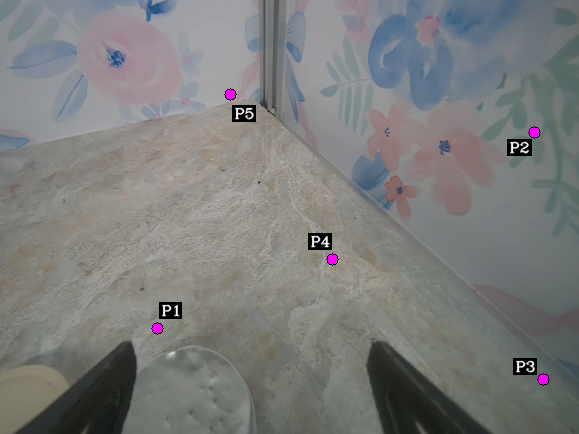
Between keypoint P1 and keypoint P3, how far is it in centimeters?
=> ~26.5 cm
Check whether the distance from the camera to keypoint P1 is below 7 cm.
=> nope
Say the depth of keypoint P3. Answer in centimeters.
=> It's 18.4 cm away.
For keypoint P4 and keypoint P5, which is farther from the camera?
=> Keypoint P5, I'd say.
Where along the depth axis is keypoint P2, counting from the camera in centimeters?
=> 18.8 cm from the camera.
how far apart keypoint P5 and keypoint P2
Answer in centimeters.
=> That's roughly 42.2 cm.
